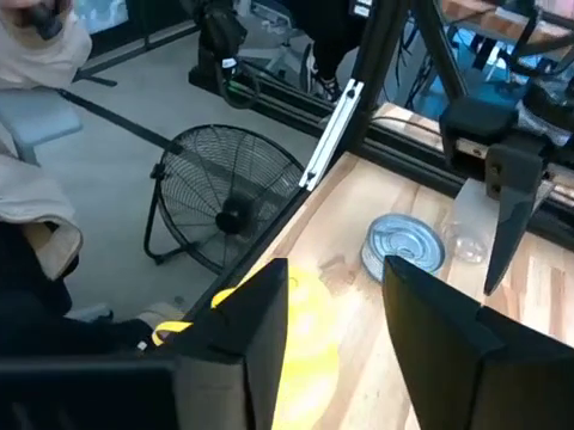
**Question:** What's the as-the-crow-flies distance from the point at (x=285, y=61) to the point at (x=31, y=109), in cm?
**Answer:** roughly 186.1 cm

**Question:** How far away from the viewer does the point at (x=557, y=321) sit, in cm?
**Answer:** roughly 40.2 cm

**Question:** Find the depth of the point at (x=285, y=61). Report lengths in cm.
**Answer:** roughly 234.3 cm

